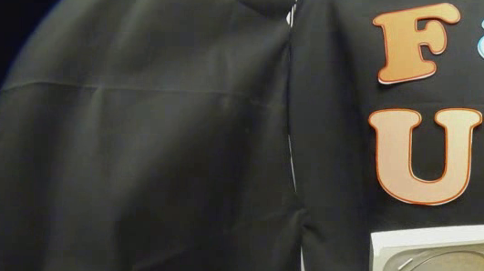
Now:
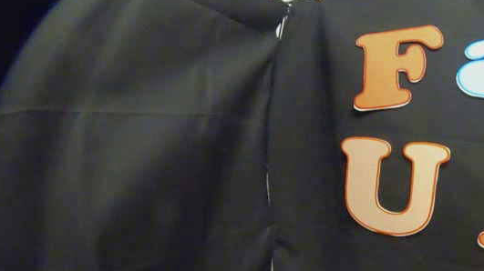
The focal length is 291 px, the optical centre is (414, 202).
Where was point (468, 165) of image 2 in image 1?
out of view
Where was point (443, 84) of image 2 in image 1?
[465, 54]
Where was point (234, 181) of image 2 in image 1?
[260, 162]
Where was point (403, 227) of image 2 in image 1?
[440, 195]
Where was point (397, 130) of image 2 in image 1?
[426, 99]
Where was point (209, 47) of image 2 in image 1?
[226, 30]
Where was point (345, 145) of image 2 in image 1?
[373, 118]
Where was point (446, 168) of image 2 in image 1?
[479, 131]
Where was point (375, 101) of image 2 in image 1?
[400, 73]
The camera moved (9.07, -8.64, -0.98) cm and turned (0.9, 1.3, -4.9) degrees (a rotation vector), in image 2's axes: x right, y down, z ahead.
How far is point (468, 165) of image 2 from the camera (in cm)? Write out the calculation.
Match in image 1: out of view, so can't triangulate
Depth by eye: about 77.5 cm
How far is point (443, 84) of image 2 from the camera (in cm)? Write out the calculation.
Match in image 1: (465, 54)
Lens distortion: too large to triangulate
Depth by eye: about 77.2 cm
